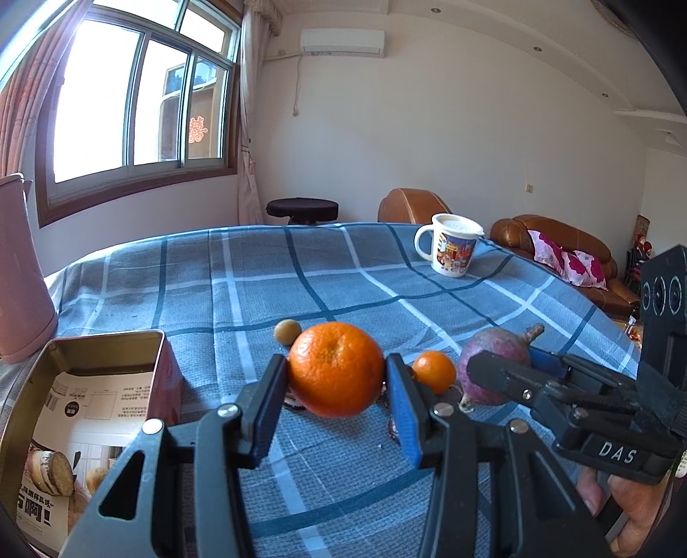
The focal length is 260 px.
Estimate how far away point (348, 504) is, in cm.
12.0
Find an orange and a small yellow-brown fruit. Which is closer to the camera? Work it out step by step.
Orange: pixel (335, 361), depth ≈ 10.8 cm
Small yellow-brown fruit: pixel (287, 330), depth ≈ 25.1 cm
Comparison: 10.8 < 25.1
Closer to the camera: orange
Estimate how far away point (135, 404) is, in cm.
15.7
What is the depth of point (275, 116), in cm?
208.1
